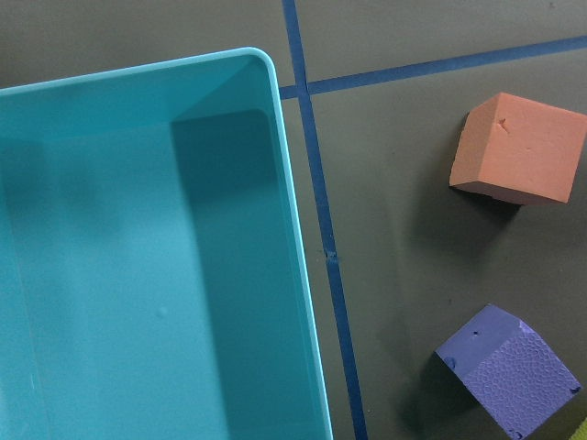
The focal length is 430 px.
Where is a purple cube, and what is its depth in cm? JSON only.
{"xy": [498, 357], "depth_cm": 29.0}
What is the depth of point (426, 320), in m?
0.347
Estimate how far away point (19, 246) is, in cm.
34.6
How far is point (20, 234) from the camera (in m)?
0.346
